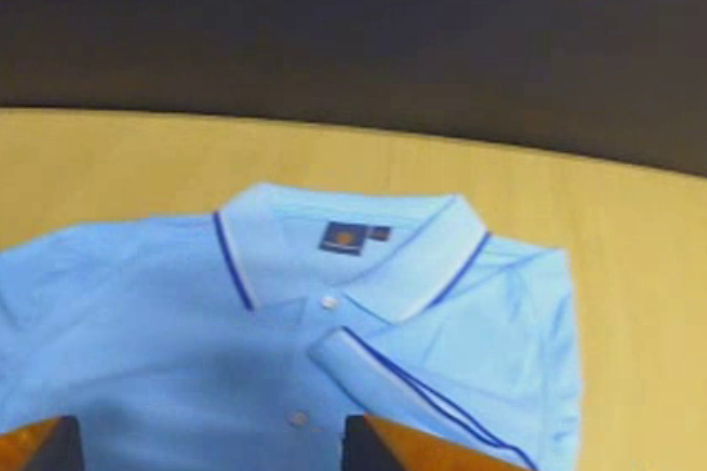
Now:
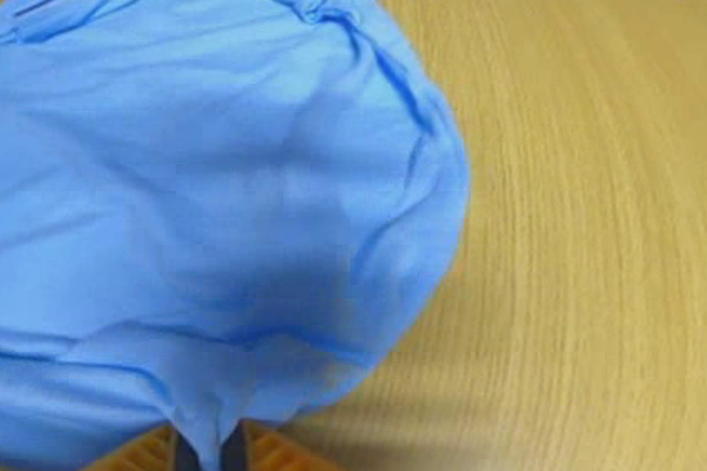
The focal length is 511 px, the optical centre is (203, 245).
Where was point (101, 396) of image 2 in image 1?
out of view
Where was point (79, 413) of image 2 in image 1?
out of view
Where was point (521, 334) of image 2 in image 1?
out of view
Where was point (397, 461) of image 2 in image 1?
out of view
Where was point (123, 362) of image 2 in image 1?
out of view
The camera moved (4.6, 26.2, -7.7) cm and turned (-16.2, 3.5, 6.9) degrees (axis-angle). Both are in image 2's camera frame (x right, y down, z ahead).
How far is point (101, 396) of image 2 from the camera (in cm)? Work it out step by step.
In image 1: out of view, so can't triangulate
Depth ≈ 16.7 cm
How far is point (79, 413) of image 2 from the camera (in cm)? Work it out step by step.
In image 1: out of view, so can't triangulate
Depth ≈ 16.4 cm
